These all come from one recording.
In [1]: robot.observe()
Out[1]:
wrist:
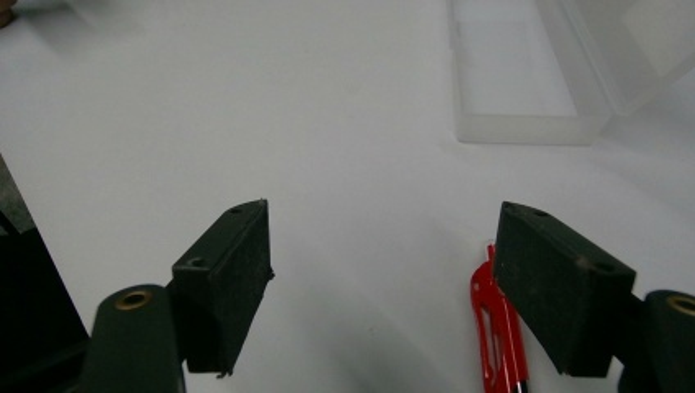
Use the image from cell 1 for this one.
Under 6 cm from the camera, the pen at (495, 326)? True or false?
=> False
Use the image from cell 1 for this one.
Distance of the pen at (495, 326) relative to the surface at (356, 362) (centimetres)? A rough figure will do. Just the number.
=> 5
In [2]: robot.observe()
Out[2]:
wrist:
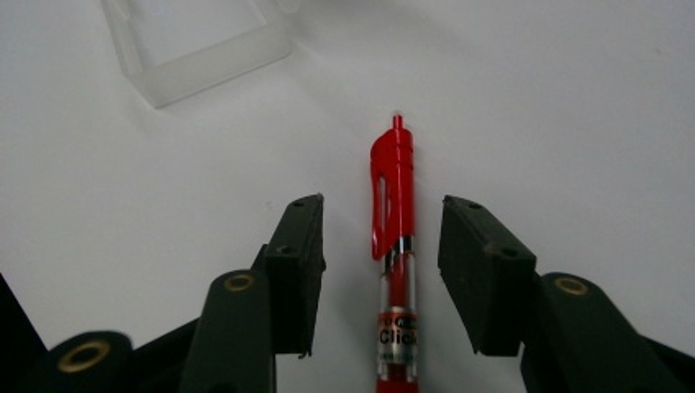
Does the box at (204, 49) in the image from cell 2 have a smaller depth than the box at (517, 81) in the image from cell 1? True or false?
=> True
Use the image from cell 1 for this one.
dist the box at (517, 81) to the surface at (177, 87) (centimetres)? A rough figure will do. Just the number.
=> 23
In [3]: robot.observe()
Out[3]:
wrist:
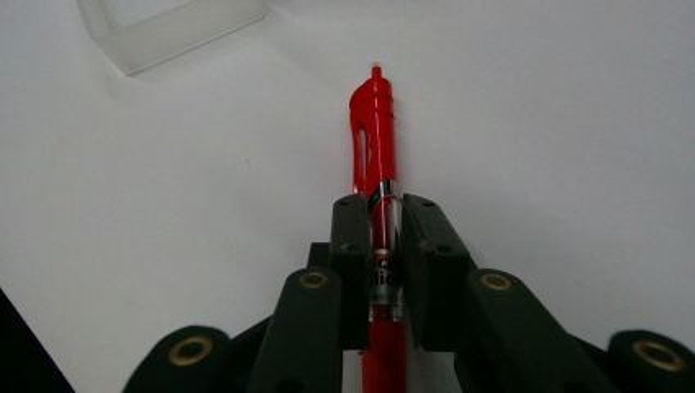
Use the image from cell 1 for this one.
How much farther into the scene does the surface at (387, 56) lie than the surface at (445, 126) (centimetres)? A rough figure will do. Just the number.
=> 5
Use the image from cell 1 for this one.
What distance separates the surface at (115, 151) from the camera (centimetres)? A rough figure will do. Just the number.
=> 22
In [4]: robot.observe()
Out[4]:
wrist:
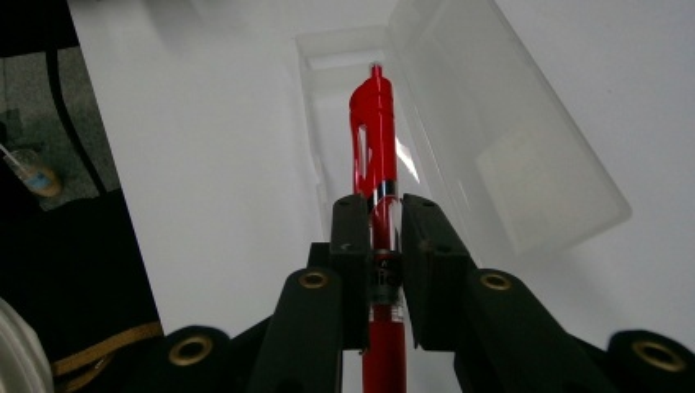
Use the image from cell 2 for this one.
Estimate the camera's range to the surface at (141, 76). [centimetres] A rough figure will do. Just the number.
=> 14
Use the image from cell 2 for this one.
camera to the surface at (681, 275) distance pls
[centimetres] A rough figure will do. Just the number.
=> 12
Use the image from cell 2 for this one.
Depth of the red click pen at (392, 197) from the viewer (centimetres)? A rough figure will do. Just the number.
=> 13
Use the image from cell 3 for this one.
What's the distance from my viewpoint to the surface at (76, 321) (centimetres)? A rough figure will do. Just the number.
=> 11
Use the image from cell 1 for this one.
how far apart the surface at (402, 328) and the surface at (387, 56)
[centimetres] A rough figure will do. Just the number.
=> 19
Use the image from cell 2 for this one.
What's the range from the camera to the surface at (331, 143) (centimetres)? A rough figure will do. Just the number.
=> 15
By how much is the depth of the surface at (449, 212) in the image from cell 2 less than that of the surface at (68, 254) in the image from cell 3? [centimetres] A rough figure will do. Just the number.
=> 3
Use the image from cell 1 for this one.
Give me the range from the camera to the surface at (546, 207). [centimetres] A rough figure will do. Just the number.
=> 16
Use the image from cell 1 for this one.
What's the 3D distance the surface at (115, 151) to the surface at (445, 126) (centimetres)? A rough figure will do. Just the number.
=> 20
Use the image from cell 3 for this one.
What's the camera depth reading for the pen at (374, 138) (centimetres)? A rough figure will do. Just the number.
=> 11
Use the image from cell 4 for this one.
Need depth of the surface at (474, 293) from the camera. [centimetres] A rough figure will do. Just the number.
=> 6
